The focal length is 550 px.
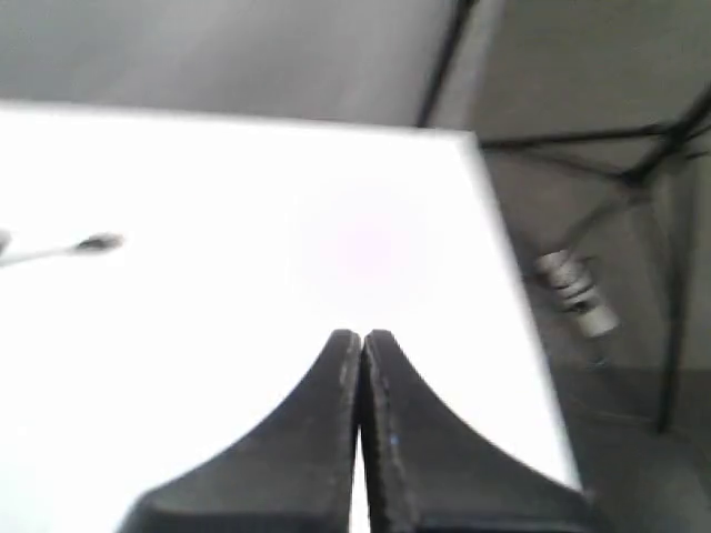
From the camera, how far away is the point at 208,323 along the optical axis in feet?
1.31

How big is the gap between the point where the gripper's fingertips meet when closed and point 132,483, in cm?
29.0

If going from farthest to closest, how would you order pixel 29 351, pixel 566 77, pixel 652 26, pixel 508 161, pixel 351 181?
1. pixel 652 26
2. pixel 566 77
3. pixel 508 161
4. pixel 351 181
5. pixel 29 351

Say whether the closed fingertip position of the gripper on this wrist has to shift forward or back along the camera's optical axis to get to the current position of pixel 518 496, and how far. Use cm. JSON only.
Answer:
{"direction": "back", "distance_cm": 6.4}

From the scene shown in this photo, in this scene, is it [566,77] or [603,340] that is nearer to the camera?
[603,340]

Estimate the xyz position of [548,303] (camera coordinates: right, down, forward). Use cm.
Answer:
(48.1, 14.8, 136.4)

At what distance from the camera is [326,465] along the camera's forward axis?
0.06 metres

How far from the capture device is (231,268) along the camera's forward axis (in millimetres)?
423

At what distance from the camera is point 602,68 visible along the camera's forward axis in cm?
180.2

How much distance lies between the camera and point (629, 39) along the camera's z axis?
1.90m

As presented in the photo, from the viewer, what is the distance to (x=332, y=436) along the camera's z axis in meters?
0.07

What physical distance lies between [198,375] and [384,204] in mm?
204

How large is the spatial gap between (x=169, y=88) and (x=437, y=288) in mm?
585

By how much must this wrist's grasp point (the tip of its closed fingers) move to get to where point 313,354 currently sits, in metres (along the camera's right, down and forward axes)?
(-0.031, 0.047, 0.279)

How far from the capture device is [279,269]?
1.403 ft

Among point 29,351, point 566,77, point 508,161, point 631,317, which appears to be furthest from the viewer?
point 566,77

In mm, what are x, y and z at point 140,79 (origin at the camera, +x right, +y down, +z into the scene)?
(-309, -238, 796)

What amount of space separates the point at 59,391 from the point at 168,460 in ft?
0.28

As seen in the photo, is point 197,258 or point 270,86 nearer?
point 197,258

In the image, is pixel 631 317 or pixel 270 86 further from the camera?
pixel 631 317

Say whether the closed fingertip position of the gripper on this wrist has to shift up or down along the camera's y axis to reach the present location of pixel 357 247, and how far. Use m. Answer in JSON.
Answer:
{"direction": "up", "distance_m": 0.031}

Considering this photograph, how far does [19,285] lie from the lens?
1.291 feet

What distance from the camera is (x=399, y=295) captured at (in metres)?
0.43

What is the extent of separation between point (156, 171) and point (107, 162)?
3.9 centimetres

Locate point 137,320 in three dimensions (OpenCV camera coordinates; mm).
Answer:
(-155, 54, 393)

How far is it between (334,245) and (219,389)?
14.1cm

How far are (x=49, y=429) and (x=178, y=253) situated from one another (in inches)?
5.65
